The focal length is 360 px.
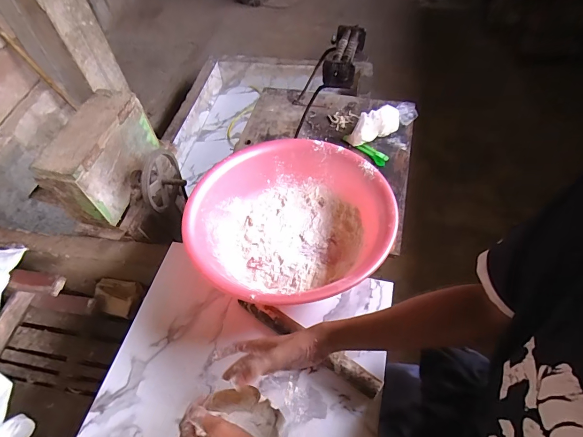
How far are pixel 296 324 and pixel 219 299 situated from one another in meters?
0.167

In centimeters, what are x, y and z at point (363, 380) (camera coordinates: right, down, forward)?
(11.9, 26.8, 58.7)

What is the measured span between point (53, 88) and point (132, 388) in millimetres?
1622

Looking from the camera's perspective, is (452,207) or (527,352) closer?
(527,352)

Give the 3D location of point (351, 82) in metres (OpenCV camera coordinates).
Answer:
(0.134, -0.305, 0.796)

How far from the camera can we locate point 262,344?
1.712 ft

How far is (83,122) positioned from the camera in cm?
98.2

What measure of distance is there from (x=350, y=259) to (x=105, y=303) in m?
0.834

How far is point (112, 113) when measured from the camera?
3.319 feet

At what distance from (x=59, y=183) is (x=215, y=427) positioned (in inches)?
30.68

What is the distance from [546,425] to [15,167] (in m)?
1.863

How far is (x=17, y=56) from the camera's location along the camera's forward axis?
154.1cm

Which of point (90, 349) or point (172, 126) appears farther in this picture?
point (172, 126)

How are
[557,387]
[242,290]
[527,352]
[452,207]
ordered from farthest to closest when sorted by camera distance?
[452,207]
[242,290]
[527,352]
[557,387]

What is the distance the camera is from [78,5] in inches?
60.69

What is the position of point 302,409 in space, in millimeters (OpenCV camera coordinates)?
(18, 325, 604)

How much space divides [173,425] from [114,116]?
0.816 metres

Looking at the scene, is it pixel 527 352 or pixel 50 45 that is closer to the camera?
pixel 527 352

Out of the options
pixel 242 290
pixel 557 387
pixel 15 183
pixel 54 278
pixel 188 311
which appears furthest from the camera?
pixel 15 183

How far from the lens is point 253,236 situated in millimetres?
805

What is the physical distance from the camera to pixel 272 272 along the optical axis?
0.746 m

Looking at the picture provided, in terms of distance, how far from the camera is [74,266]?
44.60 inches

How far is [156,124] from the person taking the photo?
8.035 ft
